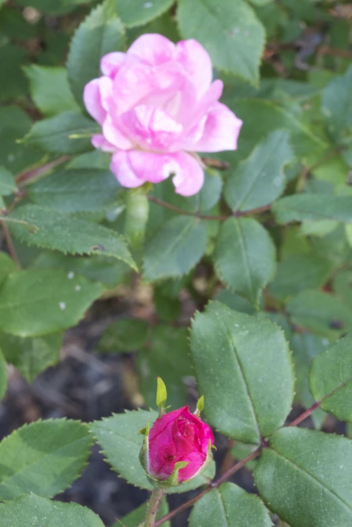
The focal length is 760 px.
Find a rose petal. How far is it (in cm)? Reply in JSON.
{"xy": [152, 127], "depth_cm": 27.7}
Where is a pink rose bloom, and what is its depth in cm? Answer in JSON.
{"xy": [160, 112], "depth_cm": 27.7}
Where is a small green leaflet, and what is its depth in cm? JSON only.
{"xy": [67, 234], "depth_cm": 28.6}
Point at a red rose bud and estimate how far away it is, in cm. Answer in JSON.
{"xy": [177, 447], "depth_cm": 22.9}
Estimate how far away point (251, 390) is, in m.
0.272
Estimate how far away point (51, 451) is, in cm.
27.4
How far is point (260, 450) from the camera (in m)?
0.271
